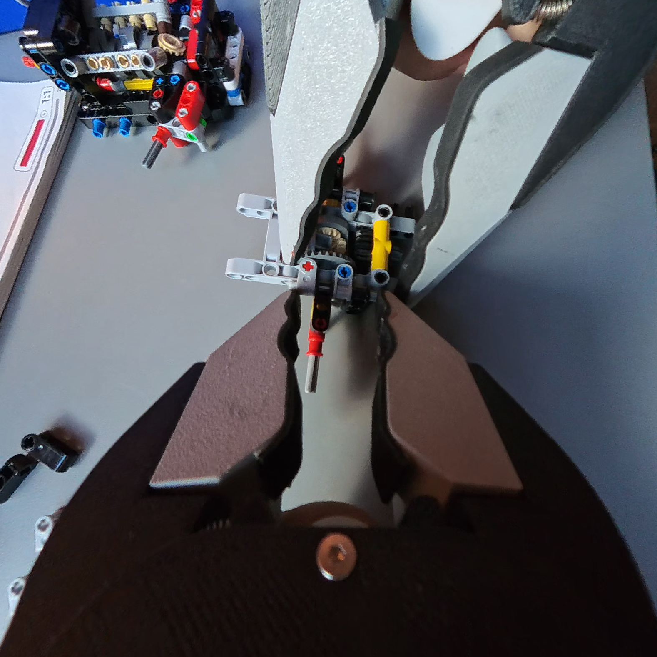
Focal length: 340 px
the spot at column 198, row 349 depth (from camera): 16.8 centimetres
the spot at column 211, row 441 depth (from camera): 7.2 centimetres
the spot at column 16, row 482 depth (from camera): 15.4 centimetres
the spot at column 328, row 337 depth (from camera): 16.4 centimetres
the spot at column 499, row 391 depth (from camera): 8.2 centimetres
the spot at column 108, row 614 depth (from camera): 4.6 centimetres
